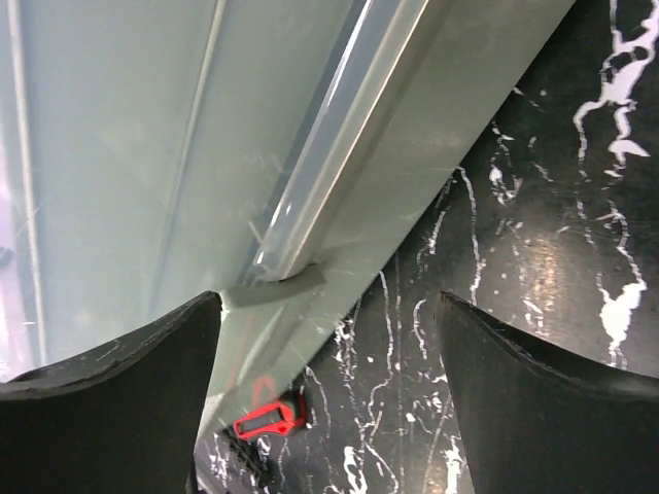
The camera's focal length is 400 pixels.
In this image, is the latch at (x=276, y=291) less than 30 mm from the tips of the fingers?
no
